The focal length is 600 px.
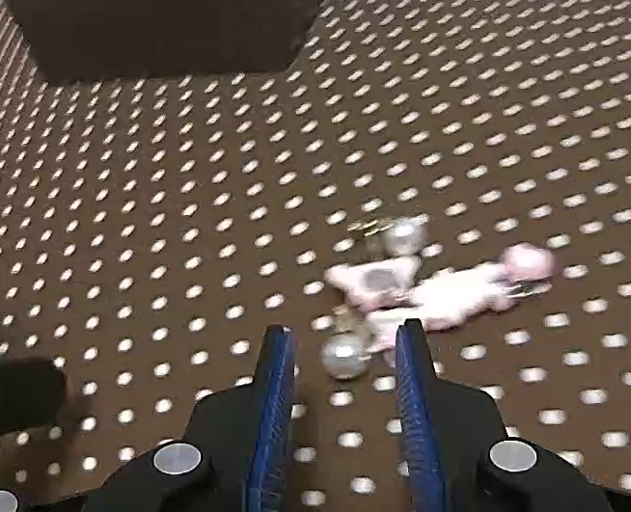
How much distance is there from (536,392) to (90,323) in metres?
0.137

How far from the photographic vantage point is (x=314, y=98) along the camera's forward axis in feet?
0.769

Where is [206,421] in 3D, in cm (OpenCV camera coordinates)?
(-1.7, 2.6, 9.0)

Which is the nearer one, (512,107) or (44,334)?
(44,334)

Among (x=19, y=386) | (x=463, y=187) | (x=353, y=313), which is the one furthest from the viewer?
(x=463, y=187)

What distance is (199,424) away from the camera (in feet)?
0.293

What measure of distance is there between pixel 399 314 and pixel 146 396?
75mm

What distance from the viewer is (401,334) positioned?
0.386ft

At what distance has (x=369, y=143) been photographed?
0.691 feet

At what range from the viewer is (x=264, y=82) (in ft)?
0.818

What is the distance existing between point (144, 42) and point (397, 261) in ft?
0.548

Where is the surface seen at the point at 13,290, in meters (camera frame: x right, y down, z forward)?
(-0.113, 0.015, 0.203)

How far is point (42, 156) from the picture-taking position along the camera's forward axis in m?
0.251

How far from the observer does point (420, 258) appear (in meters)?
0.174

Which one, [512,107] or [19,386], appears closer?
[19,386]

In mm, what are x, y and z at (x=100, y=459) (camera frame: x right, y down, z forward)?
(-60, 58, 153)

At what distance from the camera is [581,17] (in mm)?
237

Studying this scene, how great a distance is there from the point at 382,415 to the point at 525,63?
0.156 meters

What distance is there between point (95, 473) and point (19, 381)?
3.4 cm

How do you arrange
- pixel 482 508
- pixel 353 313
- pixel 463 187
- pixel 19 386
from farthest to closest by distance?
pixel 463 187 > pixel 353 313 > pixel 19 386 > pixel 482 508

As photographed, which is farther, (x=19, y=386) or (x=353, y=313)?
(x=353, y=313)

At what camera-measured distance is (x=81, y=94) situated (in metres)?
0.280

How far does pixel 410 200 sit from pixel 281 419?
4.30 inches
